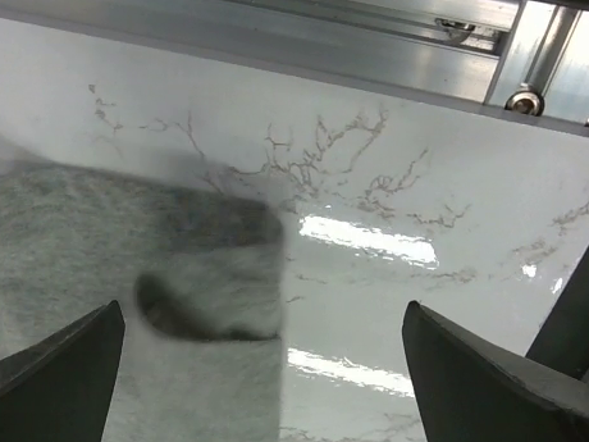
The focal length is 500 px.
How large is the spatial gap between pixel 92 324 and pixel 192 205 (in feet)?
0.32

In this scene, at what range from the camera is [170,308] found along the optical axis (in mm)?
230

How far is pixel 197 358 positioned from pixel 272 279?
0.06 meters

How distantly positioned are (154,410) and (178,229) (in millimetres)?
105

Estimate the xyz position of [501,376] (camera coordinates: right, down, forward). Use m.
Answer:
(0.037, 0.028, 0.091)

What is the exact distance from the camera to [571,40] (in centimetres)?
17.8

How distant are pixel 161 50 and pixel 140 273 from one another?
0.10 m

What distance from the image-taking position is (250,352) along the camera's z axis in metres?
0.23

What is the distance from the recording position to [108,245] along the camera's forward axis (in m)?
0.23

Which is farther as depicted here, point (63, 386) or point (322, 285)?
point (322, 285)

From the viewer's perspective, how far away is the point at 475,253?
0.666 feet

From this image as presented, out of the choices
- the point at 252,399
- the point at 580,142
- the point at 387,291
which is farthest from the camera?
the point at 252,399

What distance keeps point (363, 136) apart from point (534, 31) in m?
0.07

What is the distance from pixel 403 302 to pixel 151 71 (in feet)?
0.46

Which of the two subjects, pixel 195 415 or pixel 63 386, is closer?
pixel 63 386

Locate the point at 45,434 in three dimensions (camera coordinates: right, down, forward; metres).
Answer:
(-0.049, 0.042, 0.094)

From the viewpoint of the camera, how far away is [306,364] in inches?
9.56

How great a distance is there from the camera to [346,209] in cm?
20.2

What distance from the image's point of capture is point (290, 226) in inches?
8.26

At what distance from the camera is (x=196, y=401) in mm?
246

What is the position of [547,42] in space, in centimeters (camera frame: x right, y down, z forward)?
(8.7, -6.1, 17.9)

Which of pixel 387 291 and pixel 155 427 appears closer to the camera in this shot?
pixel 387 291

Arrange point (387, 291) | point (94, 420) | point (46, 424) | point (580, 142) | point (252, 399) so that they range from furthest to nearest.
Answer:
point (252, 399)
point (387, 291)
point (580, 142)
point (94, 420)
point (46, 424)
